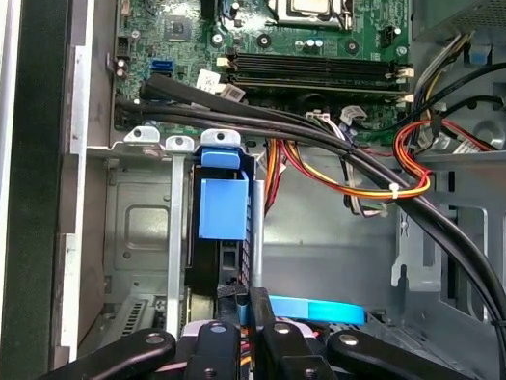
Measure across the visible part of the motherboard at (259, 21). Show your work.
Real size ≈ 24.5 cm
Opposite edges: (118, 21), (409, 21)
Size in the image = 409 − 118 = 291 px
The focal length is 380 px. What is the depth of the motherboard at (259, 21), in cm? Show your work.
Distance = focal length × real size ÷ size in the image = 380 × 24.5 ÷ 291 = 32.0 cm
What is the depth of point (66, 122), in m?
0.150
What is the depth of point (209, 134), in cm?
16.6
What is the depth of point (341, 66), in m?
0.311
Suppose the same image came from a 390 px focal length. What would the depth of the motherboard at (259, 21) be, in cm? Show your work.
Distance = focal length × real size ÷ size in the image = 390 × 24.5 ÷ 291 = 32.8 cm
